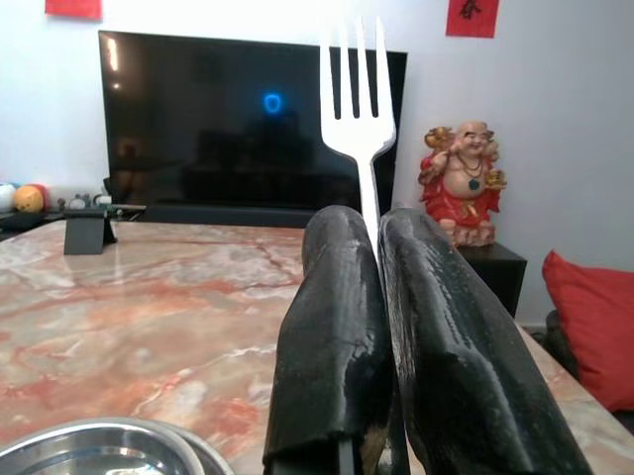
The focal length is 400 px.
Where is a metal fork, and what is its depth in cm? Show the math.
Location: (362, 138)
Opposite edges: (323, 139), (395, 137)
Size in the image = sqrt((395 - 323)**2 + (139 - 137)**2) = 72 px
True size ~ 2.2 cm
Depth = focal length * true size / size in the image = 400 * 2.2 / 72 = 12.2 cm
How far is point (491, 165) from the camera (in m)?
1.42
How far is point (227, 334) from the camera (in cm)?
44.0
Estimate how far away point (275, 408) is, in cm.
6.1
